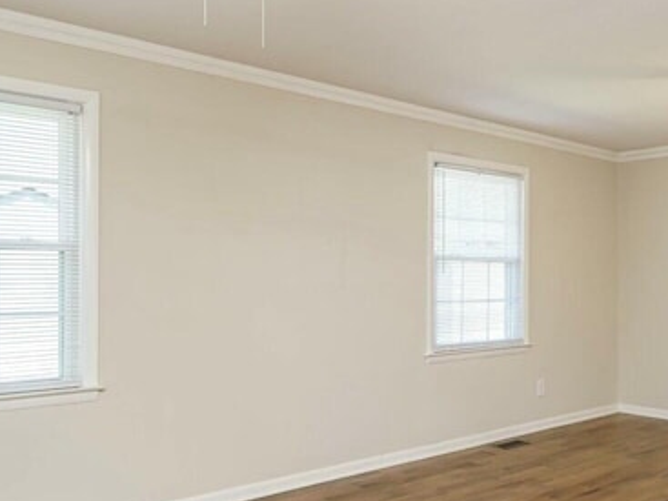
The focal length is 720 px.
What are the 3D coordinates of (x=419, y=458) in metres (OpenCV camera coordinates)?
(0.60, 1.45, 4.95)

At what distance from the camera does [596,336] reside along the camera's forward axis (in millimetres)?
6399

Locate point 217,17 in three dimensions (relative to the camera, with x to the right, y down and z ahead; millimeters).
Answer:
(-523, -1064, 3418)

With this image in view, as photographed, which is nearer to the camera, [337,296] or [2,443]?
[2,443]

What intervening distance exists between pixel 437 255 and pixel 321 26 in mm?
2201

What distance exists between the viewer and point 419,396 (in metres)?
5.00

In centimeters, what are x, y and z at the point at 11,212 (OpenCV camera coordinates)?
(-147, -17, 350)

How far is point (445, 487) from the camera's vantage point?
168 inches

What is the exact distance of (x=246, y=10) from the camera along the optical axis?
130 inches

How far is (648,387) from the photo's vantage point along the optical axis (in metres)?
6.37

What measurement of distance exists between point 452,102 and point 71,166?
2.47m

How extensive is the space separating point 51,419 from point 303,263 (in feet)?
5.33

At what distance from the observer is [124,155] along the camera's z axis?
12.4 feet

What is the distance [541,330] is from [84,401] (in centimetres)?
372

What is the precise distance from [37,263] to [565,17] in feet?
8.91

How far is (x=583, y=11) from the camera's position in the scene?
3153 mm

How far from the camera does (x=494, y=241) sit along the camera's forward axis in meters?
5.64

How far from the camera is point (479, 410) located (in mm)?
5381

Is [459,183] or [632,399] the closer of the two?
[459,183]

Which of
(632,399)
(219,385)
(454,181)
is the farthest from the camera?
(632,399)

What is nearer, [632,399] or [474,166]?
[474,166]

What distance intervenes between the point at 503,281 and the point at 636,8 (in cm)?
294

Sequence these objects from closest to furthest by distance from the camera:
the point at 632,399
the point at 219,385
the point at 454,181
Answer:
the point at 219,385 < the point at 454,181 < the point at 632,399
